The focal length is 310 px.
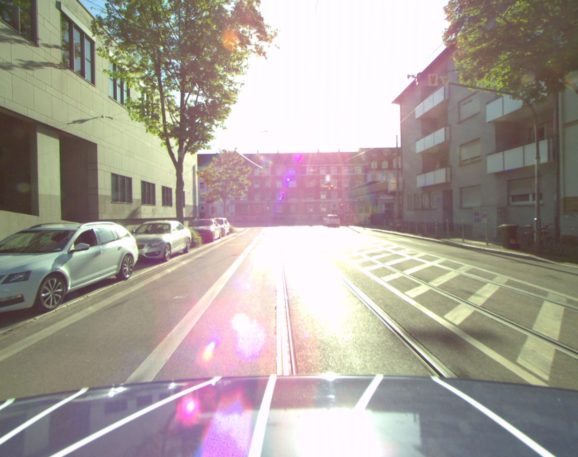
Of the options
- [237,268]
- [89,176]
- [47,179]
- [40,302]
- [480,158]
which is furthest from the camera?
[480,158]

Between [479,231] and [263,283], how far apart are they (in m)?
15.9

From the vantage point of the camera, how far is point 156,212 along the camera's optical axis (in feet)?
77.0

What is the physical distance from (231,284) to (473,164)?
1829cm

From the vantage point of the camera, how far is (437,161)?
1040 inches

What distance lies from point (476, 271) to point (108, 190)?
17.2 meters

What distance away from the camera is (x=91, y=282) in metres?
6.36

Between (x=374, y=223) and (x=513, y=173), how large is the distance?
2438 centimetres

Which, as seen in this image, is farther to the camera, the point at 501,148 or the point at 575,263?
the point at 501,148

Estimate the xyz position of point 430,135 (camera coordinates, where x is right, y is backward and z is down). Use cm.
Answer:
(1153, -2630, -767)

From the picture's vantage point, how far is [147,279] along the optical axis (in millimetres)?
8567

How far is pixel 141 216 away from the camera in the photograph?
67.7 feet

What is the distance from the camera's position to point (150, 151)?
22.1 meters

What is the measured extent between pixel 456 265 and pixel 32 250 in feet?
37.6

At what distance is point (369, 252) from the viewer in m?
13.6

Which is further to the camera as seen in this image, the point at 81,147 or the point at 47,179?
the point at 81,147

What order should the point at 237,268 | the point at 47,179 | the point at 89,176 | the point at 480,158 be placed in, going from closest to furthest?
the point at 237,268
the point at 47,179
the point at 89,176
the point at 480,158

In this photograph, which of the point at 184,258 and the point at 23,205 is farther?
the point at 23,205

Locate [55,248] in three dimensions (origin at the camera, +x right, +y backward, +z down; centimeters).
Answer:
(-525, -681, 44)

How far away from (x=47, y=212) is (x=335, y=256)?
38.6 feet

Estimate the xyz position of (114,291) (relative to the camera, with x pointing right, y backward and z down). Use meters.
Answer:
(-4.13, -7.26, 1.48)

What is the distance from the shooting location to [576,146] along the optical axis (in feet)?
43.1

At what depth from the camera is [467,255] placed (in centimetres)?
1288
